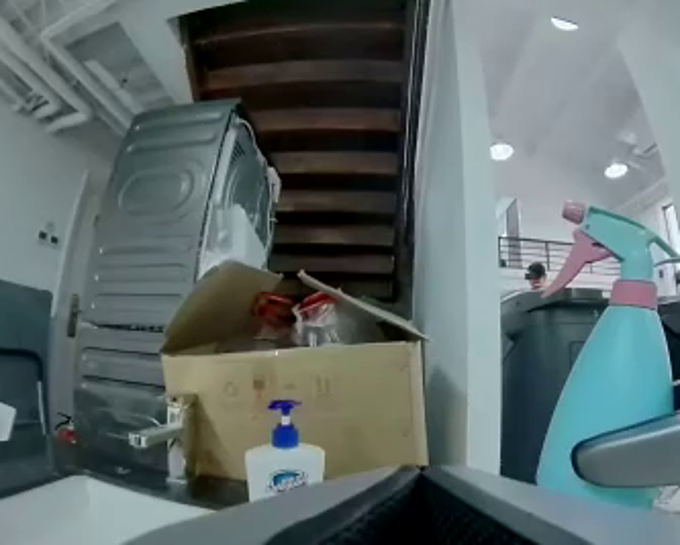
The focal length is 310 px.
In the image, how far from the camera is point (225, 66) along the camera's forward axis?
1.725m

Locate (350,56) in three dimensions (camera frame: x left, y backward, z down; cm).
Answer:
(-0.8, -159.1, -120.2)

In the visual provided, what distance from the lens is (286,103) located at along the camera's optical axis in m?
1.809

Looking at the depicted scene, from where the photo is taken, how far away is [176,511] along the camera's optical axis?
1.346 feet

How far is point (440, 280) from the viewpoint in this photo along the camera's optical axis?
119.0 cm

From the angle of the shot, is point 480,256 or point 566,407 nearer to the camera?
point 566,407

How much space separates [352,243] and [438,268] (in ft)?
3.617

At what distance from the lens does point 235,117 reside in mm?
1121

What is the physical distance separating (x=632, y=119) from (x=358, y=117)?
532.5 centimetres

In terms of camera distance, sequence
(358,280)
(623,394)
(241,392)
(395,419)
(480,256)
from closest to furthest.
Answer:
1. (623,394)
2. (395,419)
3. (241,392)
4. (480,256)
5. (358,280)

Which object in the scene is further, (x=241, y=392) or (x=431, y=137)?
(x=431, y=137)

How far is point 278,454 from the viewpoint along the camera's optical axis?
313 millimetres

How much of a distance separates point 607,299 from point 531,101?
484.9 cm

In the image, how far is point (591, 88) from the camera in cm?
341.8

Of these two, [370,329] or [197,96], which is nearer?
[370,329]

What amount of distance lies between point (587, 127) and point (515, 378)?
5.670 meters

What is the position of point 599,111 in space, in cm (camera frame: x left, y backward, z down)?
(-400.0, -372.1, -286.2)

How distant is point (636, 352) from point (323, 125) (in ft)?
6.268

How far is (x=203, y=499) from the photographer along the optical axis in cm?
44.8

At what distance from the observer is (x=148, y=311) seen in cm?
93.5

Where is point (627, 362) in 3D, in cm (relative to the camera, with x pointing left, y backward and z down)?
(-15.3, -11.6, 4.5)

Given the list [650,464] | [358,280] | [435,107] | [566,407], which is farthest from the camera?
[358,280]

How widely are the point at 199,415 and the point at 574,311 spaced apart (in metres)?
1.048
